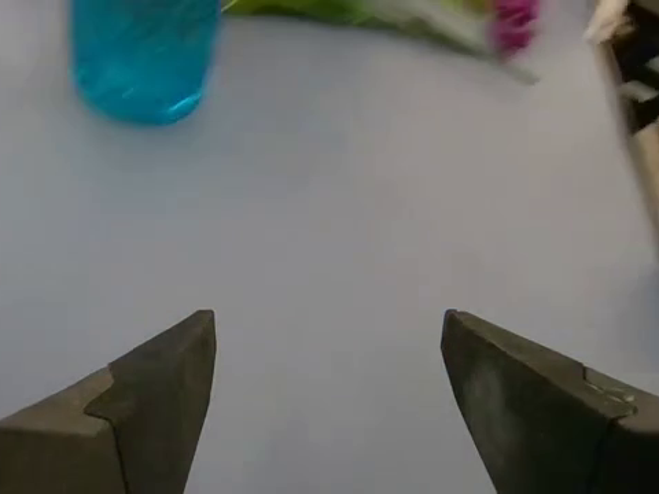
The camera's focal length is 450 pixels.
The surface at x=37, y=389 sits 0.135 meters from the camera.
The range from the camera to the surface at x=120, y=162 is 0.187 meters.
Seen from the camera, the surface at x=26, y=294 lies at a depth of 0.147 meters.
The distance between the lens and the surface at x=549, y=72 is 0.399 meters.
